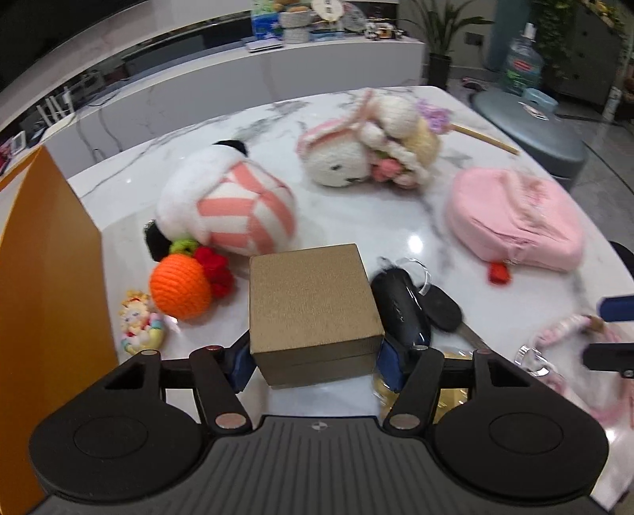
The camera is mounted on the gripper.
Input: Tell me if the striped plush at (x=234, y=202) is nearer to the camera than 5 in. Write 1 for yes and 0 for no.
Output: 0
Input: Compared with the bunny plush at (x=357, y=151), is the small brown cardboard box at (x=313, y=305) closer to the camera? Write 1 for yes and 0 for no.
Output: 1
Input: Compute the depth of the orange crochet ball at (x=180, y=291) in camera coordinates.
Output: 15.9 cm
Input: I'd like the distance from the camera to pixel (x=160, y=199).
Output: 18.0 cm
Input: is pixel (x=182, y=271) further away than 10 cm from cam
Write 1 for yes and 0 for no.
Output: 1
